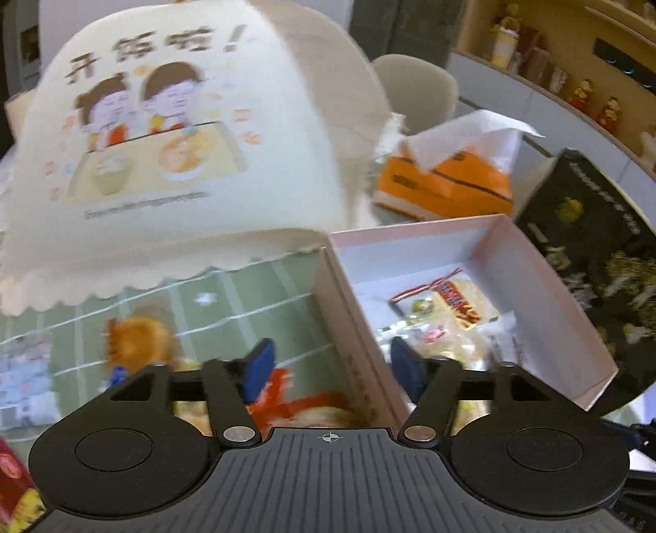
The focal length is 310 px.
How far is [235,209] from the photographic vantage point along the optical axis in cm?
24.8

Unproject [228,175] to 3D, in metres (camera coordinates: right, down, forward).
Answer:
(-0.083, -0.080, 0.239)

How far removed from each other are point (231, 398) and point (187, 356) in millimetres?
148

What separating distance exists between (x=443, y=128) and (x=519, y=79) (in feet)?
3.039

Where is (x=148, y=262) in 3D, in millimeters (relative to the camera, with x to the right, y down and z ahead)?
(-158, -8, 237)

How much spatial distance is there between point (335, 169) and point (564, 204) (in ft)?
0.763

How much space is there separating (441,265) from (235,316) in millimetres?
199

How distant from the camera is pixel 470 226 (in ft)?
0.865

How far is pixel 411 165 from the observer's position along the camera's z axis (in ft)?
0.998

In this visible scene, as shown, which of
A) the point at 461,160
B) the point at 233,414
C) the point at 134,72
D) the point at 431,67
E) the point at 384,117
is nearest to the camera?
the point at 233,414

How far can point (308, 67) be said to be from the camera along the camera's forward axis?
0.432 m

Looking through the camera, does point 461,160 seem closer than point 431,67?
Yes

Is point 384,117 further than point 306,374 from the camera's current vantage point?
Yes

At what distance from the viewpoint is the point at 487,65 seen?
0.862 meters

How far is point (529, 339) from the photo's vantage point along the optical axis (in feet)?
0.821

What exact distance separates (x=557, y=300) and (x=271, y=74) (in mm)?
331

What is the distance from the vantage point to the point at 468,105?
1.007 metres

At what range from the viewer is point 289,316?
241 mm

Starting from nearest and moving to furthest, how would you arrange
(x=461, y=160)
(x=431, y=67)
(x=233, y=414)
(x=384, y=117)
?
(x=233, y=414) → (x=461, y=160) → (x=384, y=117) → (x=431, y=67)

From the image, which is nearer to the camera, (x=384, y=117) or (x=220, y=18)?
(x=220, y=18)

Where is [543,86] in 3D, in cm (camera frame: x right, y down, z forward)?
(84.4, -72.5, 81.8)

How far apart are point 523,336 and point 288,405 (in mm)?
233

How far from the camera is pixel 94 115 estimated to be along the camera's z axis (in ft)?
0.601
